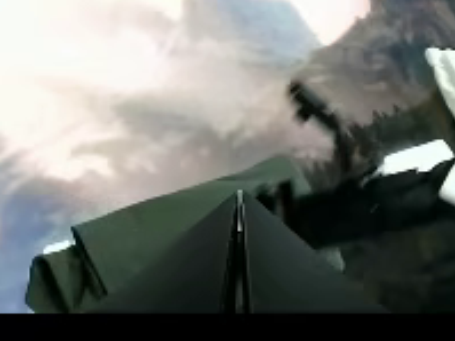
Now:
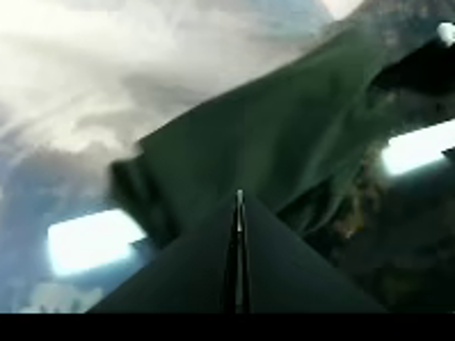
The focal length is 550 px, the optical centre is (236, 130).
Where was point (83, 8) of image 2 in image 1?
[78, 39]
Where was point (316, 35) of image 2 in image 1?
[304, 61]
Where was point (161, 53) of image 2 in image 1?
[153, 82]
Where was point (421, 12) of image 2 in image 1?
[408, 37]
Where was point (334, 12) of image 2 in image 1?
[322, 38]
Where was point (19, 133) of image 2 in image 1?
[16, 162]
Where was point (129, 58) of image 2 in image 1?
[122, 87]
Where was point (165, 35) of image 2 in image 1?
[157, 64]
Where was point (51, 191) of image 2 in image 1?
[47, 218]
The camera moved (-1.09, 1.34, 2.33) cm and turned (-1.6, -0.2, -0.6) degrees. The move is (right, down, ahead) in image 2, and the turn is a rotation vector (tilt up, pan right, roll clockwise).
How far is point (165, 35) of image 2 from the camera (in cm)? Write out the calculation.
Match in image 1: (157, 64)
Lens distortion: small
Corrected for the turn = (157, 64) rotated by (1.6, 0.2, 0.6) degrees = (159, 48)
Shift in y = 48 − 35 = 13 px
Pixels from centre = 48 − 130 = -82 px
Depth = (focal length × move down − pixels from centre × move ahead) / shift = (550 × 1.34 − (-82) × 2.33) / 13 = (737 − (-191.06)) / 13 = 928.06 / 13 = 71.4 cm
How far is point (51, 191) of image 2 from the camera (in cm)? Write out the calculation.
Match in image 1: (47, 218)
Lens distortion: small
Corrected for the turn = (47, 218) rotated by (1.6, 0.2, 0.6) degrees = (49, 200)
Shift in y = 200 − 191 = 9 px, too small to triangulate
Depth ≈ 57.9 cm
